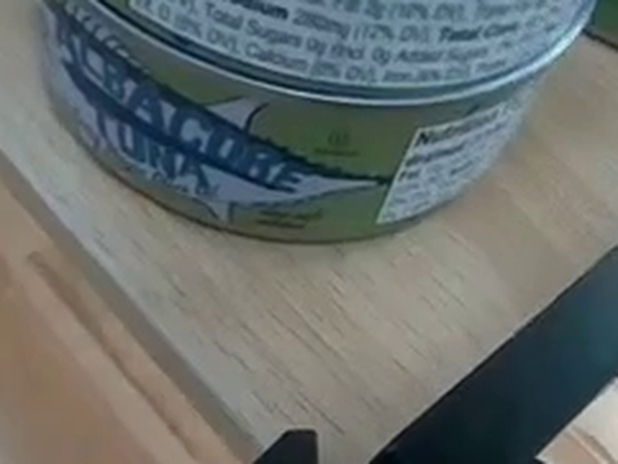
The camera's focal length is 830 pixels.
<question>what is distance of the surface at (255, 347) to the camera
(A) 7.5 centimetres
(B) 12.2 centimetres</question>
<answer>(B) 12.2 centimetres</answer>
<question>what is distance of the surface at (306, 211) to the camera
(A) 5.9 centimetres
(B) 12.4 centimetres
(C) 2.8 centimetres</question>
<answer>(B) 12.4 centimetres</answer>
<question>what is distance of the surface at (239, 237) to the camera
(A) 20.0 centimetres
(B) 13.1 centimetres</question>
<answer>(B) 13.1 centimetres</answer>
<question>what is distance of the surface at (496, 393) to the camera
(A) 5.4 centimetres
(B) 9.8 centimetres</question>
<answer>(B) 9.8 centimetres</answer>
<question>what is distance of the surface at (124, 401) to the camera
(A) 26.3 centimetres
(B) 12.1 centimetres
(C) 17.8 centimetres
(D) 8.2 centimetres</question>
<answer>(A) 26.3 centimetres</answer>
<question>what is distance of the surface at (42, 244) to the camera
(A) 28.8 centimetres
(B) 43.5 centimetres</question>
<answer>(A) 28.8 centimetres</answer>
